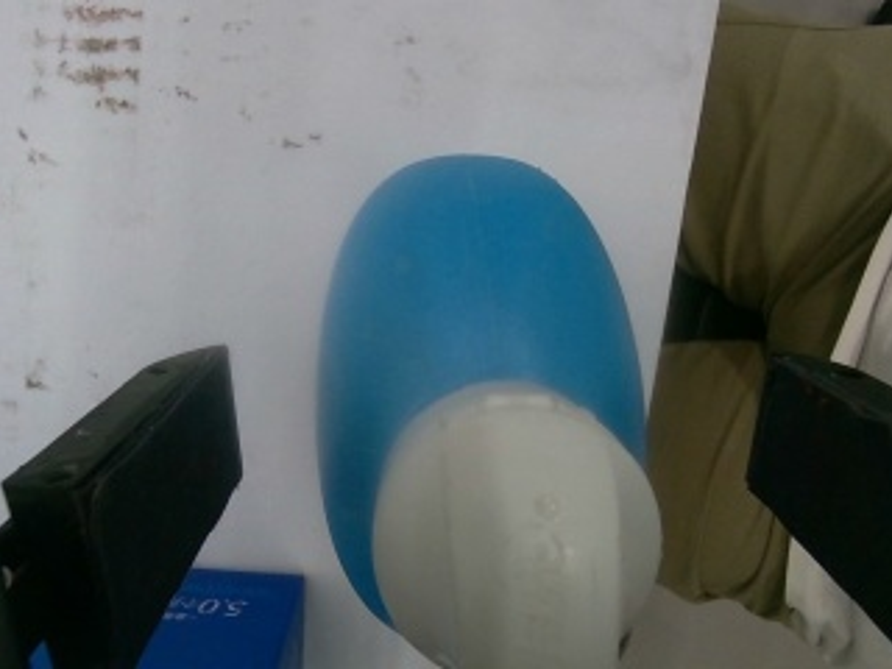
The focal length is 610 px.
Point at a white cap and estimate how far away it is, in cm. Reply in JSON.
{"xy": [519, 531], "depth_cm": 5.6}
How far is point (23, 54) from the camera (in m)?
0.227
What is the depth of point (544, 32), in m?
0.239
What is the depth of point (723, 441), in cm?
38.4
